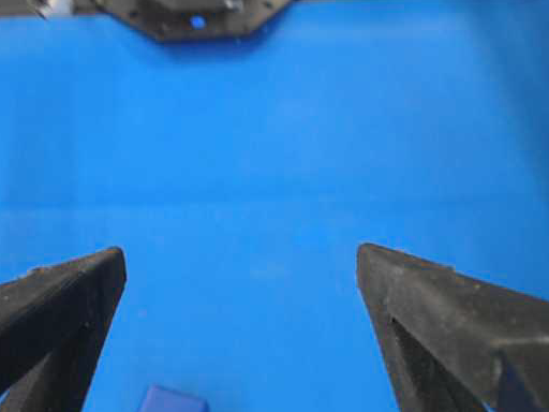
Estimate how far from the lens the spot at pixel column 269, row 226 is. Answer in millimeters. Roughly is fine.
541
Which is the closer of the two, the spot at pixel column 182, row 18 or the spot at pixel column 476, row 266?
spot at pixel column 476, row 266
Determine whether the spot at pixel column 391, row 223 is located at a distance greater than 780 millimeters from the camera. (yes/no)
No
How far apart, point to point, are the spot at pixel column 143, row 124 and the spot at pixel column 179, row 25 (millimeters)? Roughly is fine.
112
